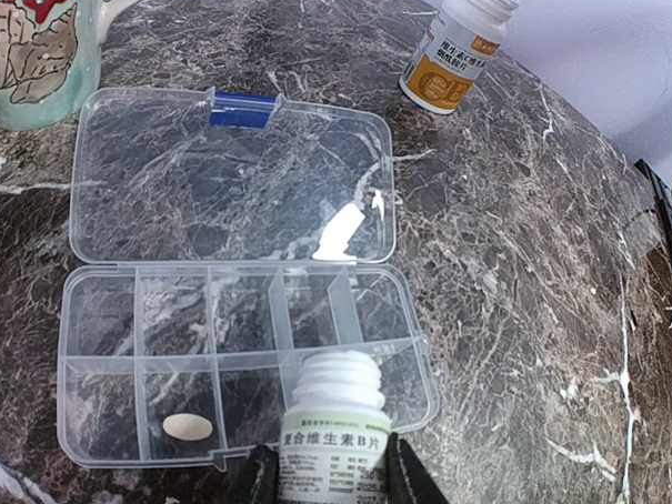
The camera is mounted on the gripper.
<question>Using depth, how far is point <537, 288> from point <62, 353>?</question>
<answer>They're about 23.5 cm apart.</answer>
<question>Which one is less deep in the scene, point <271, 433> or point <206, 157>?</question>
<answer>Point <271, 433> is closer.</answer>
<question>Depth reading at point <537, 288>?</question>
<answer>Its depth is about 20.7 cm.</answer>
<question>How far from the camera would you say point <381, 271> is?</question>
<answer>Roughly 17.3 cm.</answer>
